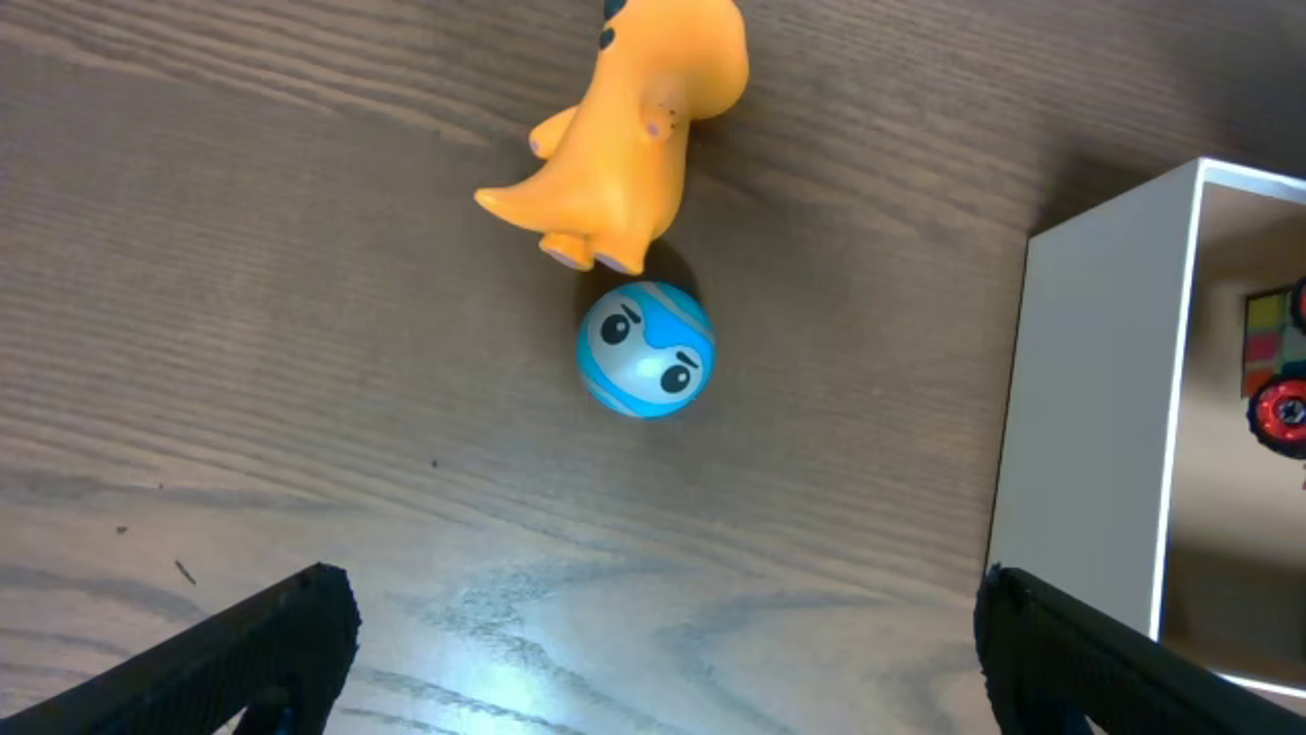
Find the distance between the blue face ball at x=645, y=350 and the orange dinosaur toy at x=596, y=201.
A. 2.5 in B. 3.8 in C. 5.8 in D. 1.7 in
A.
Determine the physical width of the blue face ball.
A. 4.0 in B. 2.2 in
B.
